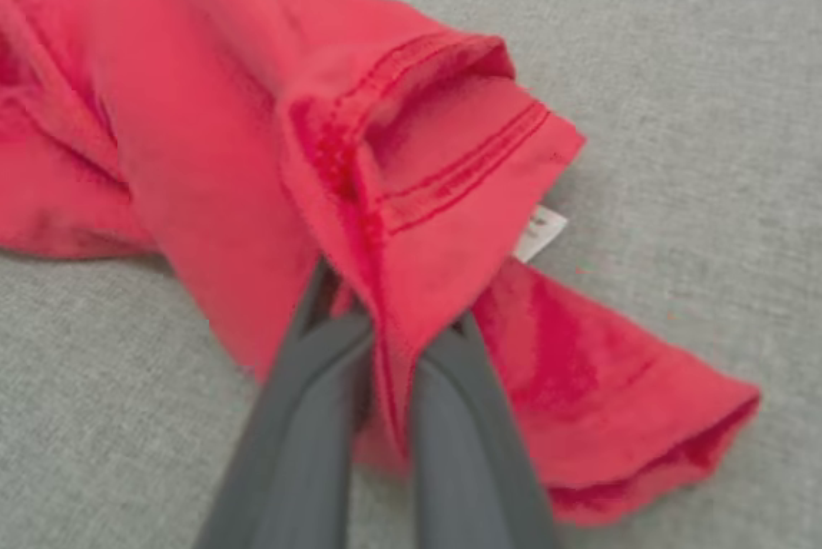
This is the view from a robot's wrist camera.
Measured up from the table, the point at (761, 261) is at 0 mm.
